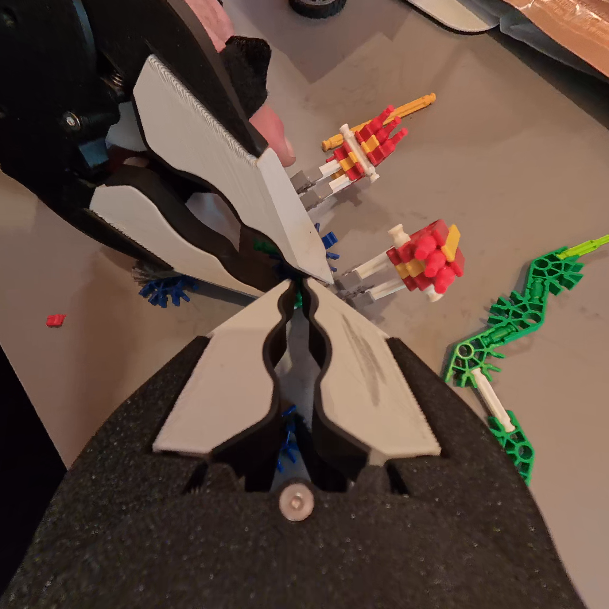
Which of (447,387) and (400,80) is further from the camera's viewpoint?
(400,80)

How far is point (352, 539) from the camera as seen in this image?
4.6cm

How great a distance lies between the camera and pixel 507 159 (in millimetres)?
200

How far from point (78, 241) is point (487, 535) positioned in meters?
0.235

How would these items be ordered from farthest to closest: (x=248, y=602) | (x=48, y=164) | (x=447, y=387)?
(x=48, y=164) → (x=447, y=387) → (x=248, y=602)

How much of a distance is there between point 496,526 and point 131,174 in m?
0.155

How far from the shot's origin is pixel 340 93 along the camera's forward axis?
0.219 meters

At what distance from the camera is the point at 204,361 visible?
0.085 m

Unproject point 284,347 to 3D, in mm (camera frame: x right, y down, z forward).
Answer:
(-8, 16, 109)

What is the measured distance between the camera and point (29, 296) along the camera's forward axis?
0.175m

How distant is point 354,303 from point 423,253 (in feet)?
0.207

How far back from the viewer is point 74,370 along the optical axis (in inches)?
6.38

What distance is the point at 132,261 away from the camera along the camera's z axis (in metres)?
0.182

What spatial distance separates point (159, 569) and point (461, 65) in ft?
1.024

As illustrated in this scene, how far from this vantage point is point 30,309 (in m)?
0.172

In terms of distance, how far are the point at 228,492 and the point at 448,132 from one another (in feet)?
0.802

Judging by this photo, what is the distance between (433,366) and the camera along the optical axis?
0.161 meters

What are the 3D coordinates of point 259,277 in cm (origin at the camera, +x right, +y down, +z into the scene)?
(-2.3, -1.3, 14.6)

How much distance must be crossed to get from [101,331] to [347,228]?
0.160m

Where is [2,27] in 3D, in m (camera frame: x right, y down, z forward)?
(-0.087, -0.079, 0.085)

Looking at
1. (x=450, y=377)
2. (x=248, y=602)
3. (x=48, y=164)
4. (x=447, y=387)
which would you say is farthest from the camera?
(x=450, y=377)

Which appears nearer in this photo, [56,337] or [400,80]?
[56,337]
